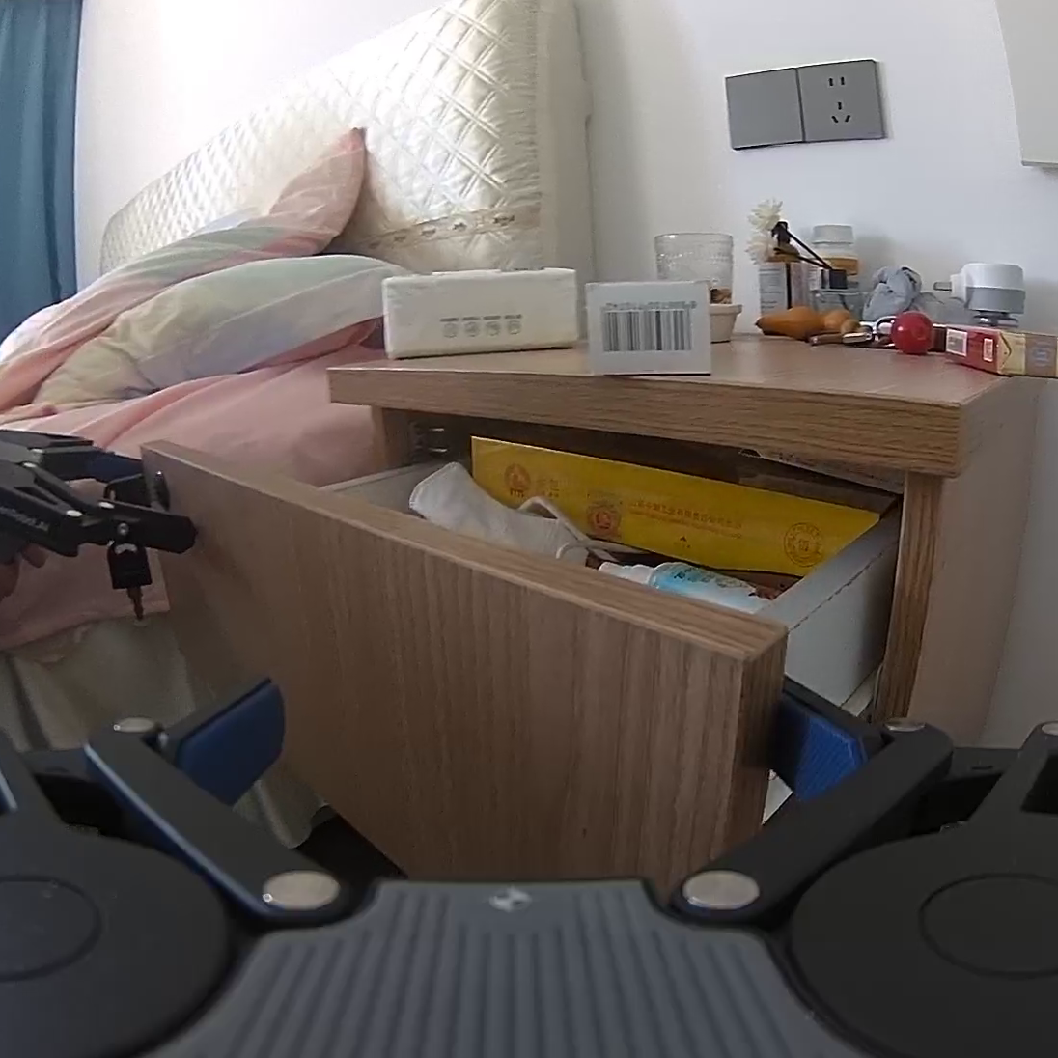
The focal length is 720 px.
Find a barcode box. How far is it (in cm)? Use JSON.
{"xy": [652, 328], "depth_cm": 28.3}
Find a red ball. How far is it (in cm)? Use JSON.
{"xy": [912, 333], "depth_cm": 40.1}
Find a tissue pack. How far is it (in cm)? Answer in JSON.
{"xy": [483, 312], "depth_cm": 48.2}
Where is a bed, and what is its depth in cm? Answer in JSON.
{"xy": [164, 370], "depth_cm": 58.8}
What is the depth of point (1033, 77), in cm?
41.4
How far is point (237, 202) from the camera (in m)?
1.142
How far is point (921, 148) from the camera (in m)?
0.532
